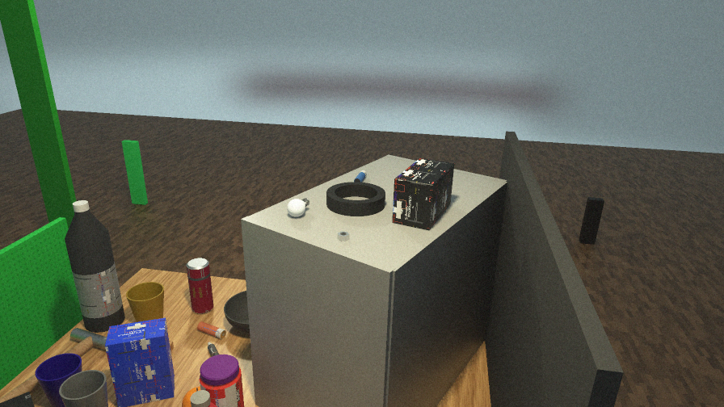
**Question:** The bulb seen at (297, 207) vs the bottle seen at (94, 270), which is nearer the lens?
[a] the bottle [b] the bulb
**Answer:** [b] the bulb

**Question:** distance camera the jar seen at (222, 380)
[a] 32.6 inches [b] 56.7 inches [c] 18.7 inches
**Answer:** [a] 32.6 inches

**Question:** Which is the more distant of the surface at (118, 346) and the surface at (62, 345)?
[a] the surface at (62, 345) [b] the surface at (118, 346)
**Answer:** [a] the surface at (62, 345)

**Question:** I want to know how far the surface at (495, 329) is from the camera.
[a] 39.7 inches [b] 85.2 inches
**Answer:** [a] 39.7 inches

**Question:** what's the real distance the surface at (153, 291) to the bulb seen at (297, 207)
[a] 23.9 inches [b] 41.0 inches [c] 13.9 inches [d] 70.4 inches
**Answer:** [a] 23.9 inches

